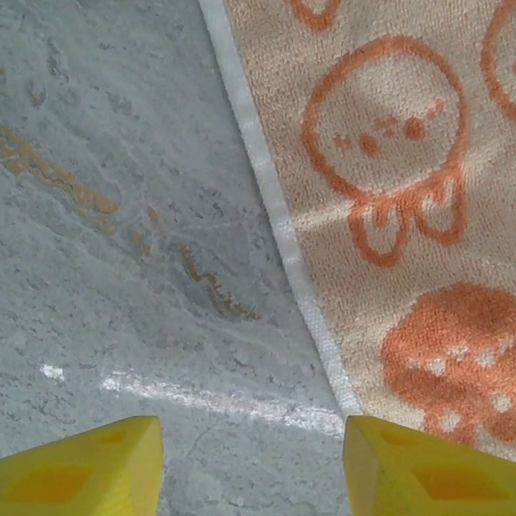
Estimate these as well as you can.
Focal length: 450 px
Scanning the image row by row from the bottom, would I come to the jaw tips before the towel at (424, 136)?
yes
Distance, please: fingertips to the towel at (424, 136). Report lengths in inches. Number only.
4.0
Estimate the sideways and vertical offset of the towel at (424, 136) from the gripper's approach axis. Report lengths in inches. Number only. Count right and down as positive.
(2.0, -2.0)
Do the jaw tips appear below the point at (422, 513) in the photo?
no
